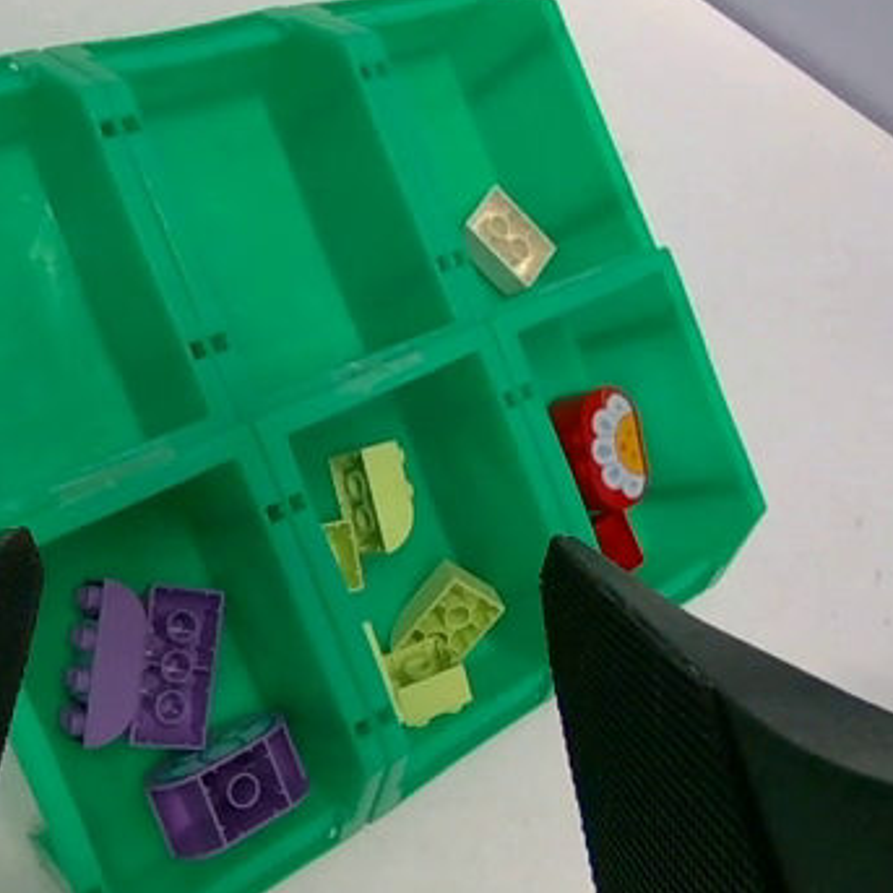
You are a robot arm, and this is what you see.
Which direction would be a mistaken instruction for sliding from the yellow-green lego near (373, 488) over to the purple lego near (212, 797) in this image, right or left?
right
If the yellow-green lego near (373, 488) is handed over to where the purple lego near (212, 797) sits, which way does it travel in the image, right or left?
left
